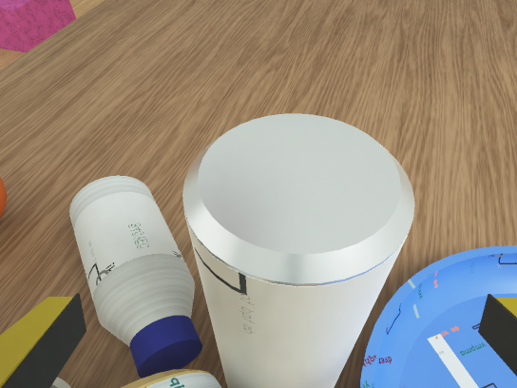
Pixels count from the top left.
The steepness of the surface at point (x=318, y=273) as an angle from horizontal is 45 deg.
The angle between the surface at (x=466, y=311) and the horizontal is 0 deg.
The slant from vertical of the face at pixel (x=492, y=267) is 39 deg.
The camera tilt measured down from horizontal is 46 deg.
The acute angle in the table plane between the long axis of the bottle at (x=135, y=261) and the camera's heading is 28 deg.
